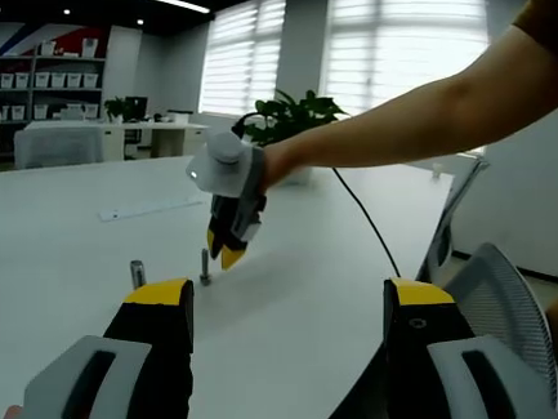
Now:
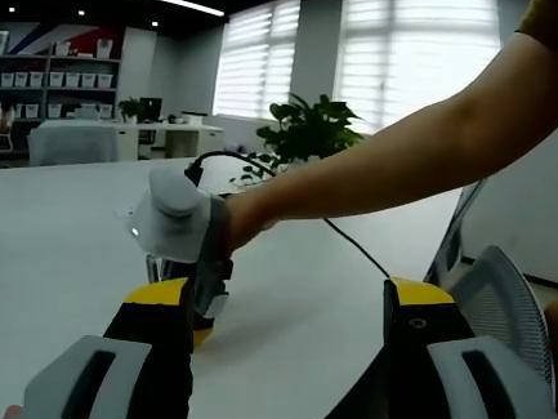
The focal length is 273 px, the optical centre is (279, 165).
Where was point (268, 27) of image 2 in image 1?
[254, 24]
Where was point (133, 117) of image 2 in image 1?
[119, 117]
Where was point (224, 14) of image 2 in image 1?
[210, 11]
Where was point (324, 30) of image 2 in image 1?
[310, 26]
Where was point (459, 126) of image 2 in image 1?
moved
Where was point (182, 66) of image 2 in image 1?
[167, 64]
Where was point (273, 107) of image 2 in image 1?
[259, 104]
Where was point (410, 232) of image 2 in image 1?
[400, 228]
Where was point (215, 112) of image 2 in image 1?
[201, 110]
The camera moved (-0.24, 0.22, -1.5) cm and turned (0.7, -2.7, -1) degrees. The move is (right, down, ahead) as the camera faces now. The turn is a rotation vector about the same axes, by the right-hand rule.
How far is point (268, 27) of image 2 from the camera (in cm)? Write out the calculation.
In image 1: (254, 24)
Lens distortion: too large to triangulate
Depth by eye ~ 295.7 cm
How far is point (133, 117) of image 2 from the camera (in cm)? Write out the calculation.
In image 1: (119, 117)
Lens distortion: too large to triangulate
Depth by eye ~ 236.9 cm
